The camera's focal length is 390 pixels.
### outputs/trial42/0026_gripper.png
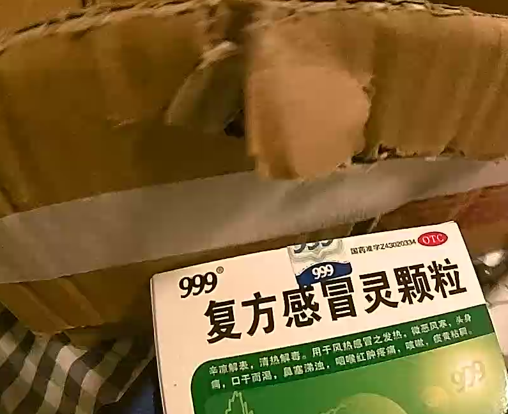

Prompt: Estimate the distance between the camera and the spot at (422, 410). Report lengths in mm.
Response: 77

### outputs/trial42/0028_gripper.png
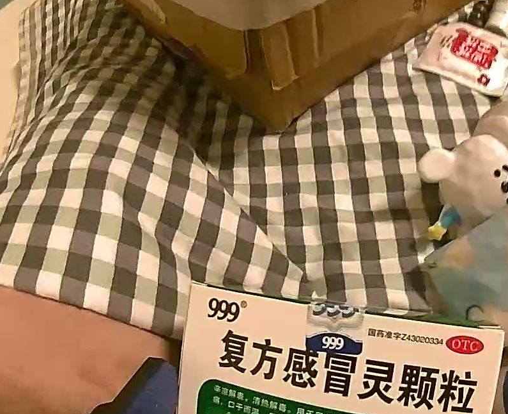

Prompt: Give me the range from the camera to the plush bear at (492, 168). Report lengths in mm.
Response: 148

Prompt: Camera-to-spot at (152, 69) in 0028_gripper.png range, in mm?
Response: 264

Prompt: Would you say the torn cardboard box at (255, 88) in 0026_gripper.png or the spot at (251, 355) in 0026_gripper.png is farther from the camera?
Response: spot at (251, 355) in 0026_gripper.png

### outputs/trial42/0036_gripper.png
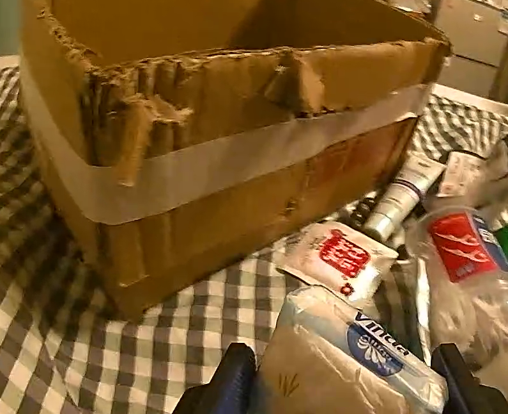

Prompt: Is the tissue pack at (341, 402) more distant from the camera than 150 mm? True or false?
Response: False.

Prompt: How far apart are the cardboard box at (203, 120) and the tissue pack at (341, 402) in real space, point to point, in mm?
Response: 110

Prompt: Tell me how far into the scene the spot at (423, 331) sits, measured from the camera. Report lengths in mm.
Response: 192

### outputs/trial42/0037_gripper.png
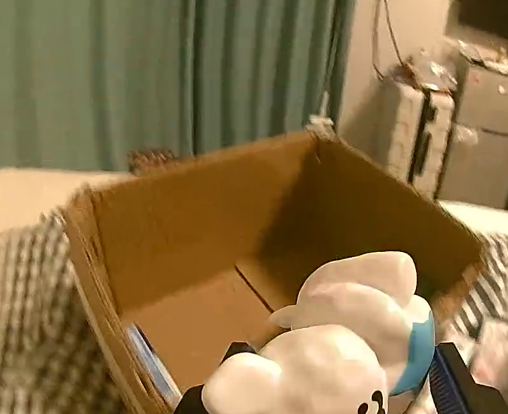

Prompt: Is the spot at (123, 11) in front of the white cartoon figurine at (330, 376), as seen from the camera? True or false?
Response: False.

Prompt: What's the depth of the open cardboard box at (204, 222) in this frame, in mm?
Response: 375

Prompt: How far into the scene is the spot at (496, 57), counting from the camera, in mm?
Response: 1734

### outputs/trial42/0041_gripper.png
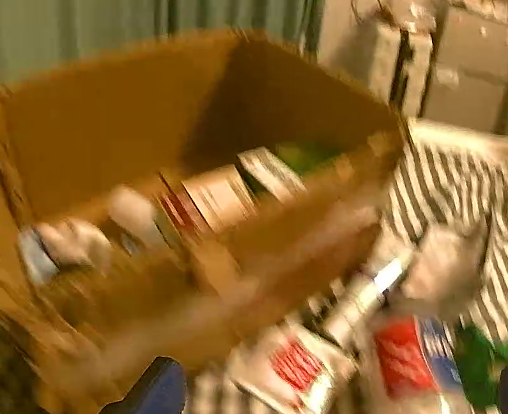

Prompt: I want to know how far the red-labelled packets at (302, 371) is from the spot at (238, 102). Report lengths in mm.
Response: 277

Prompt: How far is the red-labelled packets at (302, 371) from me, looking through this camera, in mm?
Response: 243

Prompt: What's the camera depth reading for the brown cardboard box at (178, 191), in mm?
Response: 280

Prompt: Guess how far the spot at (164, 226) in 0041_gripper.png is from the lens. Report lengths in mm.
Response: 268

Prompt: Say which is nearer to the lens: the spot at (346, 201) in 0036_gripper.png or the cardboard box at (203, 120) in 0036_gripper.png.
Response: cardboard box at (203, 120) in 0036_gripper.png

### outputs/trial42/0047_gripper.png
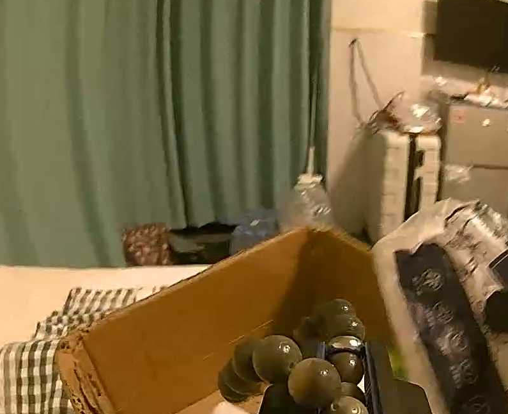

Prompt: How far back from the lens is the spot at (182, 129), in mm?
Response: 2182

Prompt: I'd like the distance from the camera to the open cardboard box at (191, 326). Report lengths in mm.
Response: 329

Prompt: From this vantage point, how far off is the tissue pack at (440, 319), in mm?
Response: 150

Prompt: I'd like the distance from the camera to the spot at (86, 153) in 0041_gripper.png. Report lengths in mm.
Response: 339

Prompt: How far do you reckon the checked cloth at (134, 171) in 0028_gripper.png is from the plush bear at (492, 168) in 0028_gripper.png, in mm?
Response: 156

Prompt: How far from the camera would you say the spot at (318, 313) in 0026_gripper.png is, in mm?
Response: 92

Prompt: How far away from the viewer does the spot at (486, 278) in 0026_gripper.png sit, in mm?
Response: 174

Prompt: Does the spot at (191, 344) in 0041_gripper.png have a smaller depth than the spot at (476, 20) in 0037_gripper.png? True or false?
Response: True.

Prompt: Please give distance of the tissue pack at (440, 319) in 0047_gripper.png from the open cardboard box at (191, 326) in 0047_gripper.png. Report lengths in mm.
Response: 231

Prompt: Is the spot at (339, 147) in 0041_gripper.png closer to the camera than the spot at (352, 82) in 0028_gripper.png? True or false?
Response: False.

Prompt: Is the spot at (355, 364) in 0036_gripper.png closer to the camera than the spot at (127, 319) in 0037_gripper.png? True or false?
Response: True.

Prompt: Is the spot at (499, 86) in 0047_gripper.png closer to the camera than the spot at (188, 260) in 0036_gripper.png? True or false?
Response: False.

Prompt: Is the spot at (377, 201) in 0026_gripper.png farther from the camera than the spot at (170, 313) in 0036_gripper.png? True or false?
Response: False.

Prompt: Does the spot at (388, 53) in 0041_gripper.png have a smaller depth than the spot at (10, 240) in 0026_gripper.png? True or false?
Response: False.

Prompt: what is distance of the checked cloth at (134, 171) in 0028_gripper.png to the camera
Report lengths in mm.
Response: 168

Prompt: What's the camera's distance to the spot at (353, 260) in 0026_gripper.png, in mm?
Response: 98

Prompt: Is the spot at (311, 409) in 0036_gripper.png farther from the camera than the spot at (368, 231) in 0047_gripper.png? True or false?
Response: False.

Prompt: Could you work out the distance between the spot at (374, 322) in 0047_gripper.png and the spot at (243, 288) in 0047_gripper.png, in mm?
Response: 128

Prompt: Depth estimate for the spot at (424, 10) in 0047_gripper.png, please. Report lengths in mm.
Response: 1782

